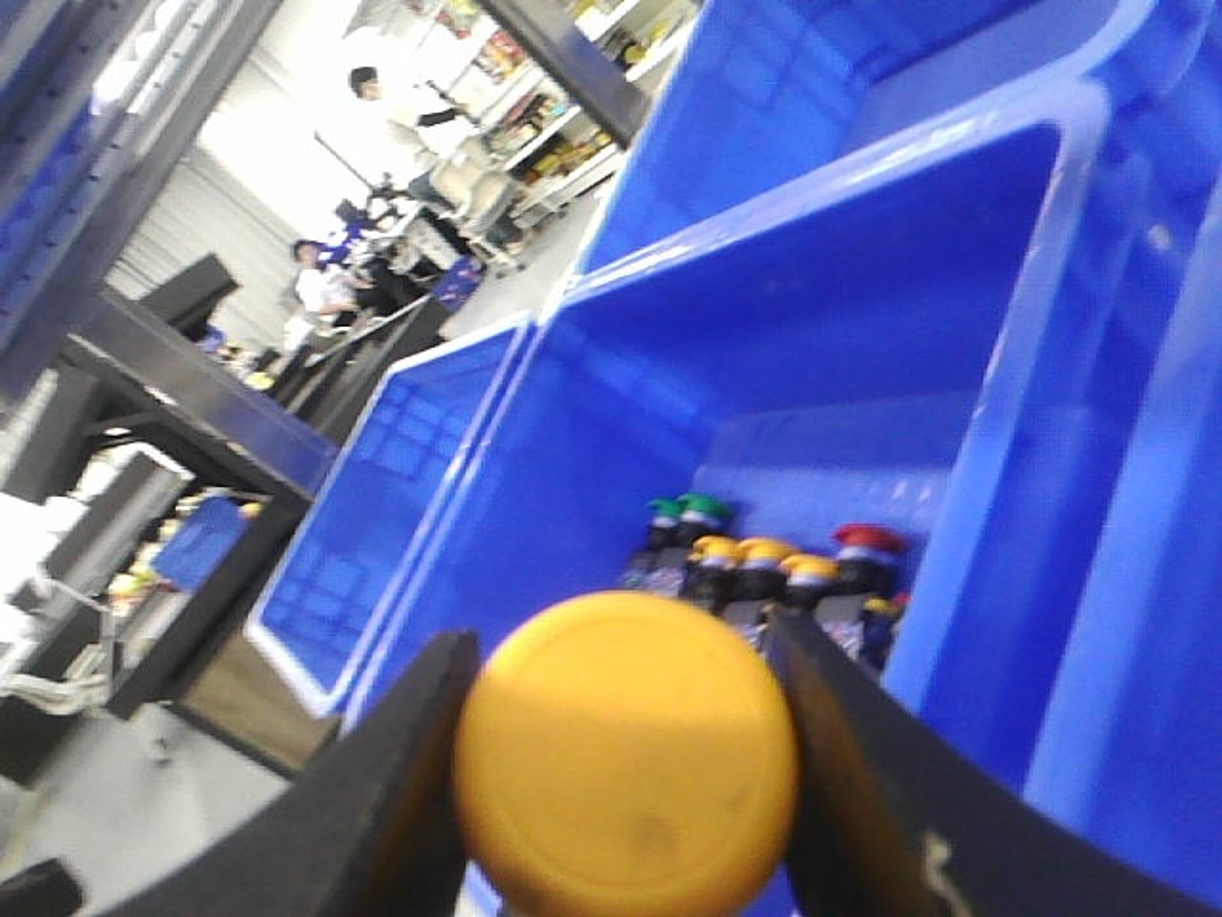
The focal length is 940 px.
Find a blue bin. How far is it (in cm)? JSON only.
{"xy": [319, 612], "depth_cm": 99.7}
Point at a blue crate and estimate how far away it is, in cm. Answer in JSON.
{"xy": [1127, 765], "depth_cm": 20.0}
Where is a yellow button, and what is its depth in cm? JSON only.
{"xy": [625, 753], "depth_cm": 10.2}
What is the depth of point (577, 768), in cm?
10.1
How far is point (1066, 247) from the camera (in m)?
0.281
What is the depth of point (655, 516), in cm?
66.4
